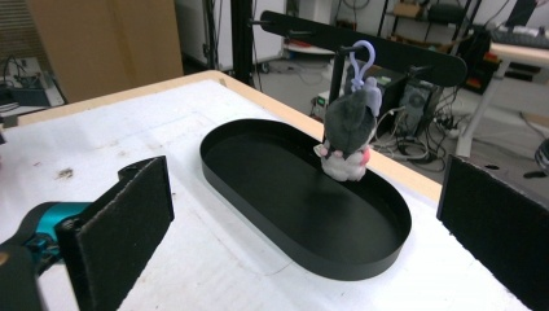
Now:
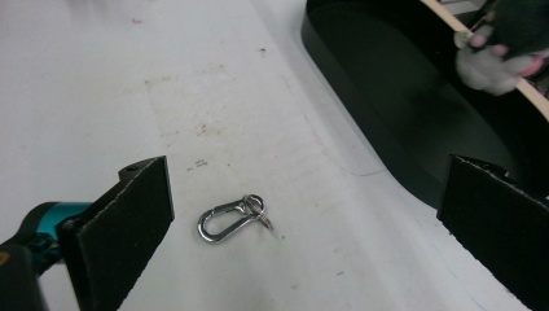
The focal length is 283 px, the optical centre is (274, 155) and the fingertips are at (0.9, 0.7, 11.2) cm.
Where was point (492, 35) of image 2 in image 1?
[330, 146]
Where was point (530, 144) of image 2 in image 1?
[395, 206]
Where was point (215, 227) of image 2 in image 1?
out of view
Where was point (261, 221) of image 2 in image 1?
out of view
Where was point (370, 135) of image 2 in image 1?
[273, 238]
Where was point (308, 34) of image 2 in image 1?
[207, 172]
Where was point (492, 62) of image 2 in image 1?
[340, 161]
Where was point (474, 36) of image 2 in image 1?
[321, 149]
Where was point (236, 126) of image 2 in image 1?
[159, 268]
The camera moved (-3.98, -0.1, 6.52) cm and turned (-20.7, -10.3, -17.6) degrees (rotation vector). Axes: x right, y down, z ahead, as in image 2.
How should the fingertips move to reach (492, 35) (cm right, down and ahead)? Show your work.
Same point in image 1: (330, 146)
Lens distortion: small
Without the rotation = (330, 146) rotated by (20.7, 10.3, 17.6) degrees = (408, 65)
Parallax in x = 408 - 492 = -84 px
Pixels from centre = 408 - 274 = 134 px
Depth = (focal length · move right - pixels from centre · move ahead) / parallax = (283 · (-3.98) - 134 · 6.52) / (-84) = (-1126.34 - 873.68) / (-84) = -2000.02 / (-84) = 23.8 cm
Right of the camera ≈ 18.6 cm
Down from the camera ≈ -10.2 cm
Offset = (right, down, depth) - fingertips = (18.6, -10.2, 23.8) - (0.9, 0.7, 11.2) = (17.7, -10.9, 12.6) cm
Would closing now pinch that exact spot? no
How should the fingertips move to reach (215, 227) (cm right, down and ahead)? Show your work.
Same point in image 1: out of view, so can't triangulate
Depth ≈ 19.2 cm
Right of the camera = (x - centre x) · depth / focal length = (215 - 274) · 19.2 / 283 = -4.0 cm
Down from the camera = (y - centre y) · depth / focal length = (227 - 155) · 19.2 / 283 = 4.9 cm
Offset = (right, down, depth) - fingertips = (-4.0, 4.9, 19.2) - (0.9, 0.7, 11.2) = (-4.9, 4.2, 8.0) cm
Would closing now pinch that exact spot? no
